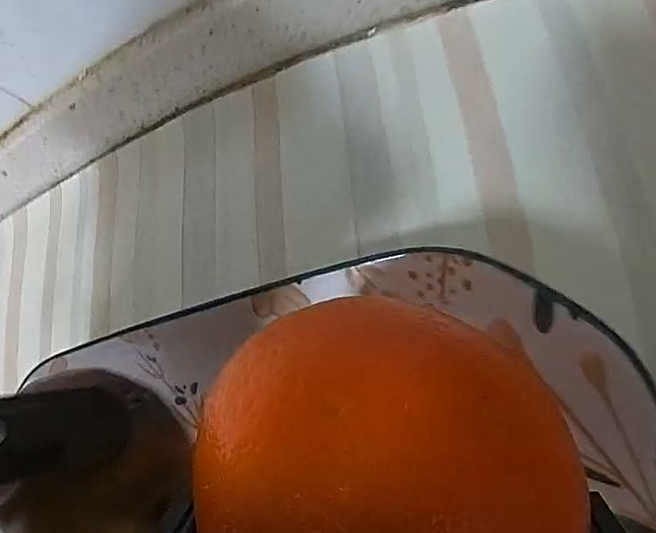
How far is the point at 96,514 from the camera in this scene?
0.12 m

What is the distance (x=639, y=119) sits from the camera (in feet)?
0.53

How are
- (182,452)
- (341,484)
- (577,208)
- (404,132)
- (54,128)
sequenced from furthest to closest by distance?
(54,128), (404,132), (577,208), (182,452), (341,484)

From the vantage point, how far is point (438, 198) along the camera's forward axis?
184 millimetres

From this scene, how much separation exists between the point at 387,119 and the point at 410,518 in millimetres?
161

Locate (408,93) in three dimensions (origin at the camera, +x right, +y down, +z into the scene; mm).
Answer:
(29, -67, 203)

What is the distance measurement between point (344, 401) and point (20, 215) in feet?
0.98

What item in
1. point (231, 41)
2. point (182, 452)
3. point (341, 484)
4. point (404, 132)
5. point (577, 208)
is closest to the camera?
point (341, 484)

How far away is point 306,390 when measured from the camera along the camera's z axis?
8.6 centimetres

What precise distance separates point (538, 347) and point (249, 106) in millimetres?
165

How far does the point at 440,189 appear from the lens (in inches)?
7.29

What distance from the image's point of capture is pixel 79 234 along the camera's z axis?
269mm

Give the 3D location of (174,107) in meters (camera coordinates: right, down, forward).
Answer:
(-0.075, -0.079, 0.256)

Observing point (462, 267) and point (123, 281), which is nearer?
point (462, 267)

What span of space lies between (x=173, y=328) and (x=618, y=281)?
145 millimetres

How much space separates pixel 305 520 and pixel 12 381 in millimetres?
258

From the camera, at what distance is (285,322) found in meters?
0.10

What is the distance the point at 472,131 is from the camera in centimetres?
18.7

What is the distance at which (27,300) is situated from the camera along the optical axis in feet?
0.91

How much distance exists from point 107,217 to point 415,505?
9.15 inches

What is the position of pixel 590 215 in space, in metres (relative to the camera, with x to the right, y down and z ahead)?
(0.081, -0.018, 0.159)

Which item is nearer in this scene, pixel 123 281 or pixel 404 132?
pixel 404 132

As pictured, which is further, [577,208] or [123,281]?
[123,281]
